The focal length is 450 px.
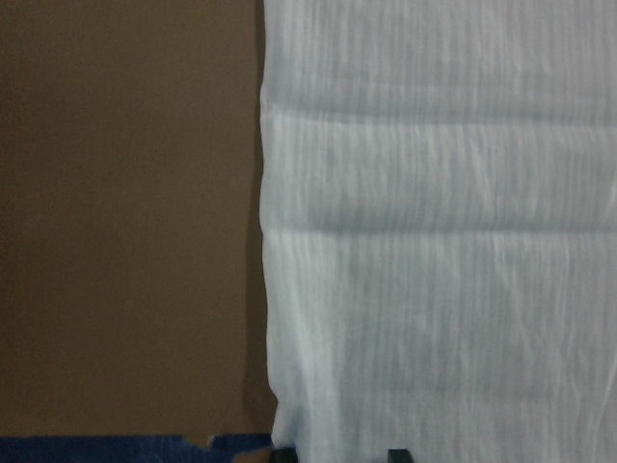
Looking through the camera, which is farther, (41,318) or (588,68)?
(588,68)

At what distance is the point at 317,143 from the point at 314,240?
36 millimetres

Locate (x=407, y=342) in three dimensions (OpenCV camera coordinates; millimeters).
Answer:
(35, 39, 159)

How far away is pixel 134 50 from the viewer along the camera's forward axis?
0.530ft

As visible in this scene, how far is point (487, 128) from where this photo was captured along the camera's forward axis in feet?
0.55

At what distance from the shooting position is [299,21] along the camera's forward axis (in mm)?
167

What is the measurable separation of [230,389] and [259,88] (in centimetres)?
10.7

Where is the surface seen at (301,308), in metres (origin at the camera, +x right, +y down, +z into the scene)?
(-0.003, 0.026, 0.157)

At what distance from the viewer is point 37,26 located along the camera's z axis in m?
0.16

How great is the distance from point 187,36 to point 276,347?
11.7cm

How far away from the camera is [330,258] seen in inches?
6.28

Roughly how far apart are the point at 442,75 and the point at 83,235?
14.3 centimetres

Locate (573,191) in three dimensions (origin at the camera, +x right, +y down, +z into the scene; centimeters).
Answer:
(10.0, -1.6, 17.0)

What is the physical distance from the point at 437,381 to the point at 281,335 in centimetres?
5.8

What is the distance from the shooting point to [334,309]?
0.518 ft

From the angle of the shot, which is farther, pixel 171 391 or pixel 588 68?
pixel 588 68

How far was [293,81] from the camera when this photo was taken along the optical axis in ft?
0.54

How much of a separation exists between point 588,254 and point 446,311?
0.06 m

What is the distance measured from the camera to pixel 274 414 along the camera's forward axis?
0.506 feet

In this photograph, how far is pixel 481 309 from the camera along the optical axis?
0.16 meters
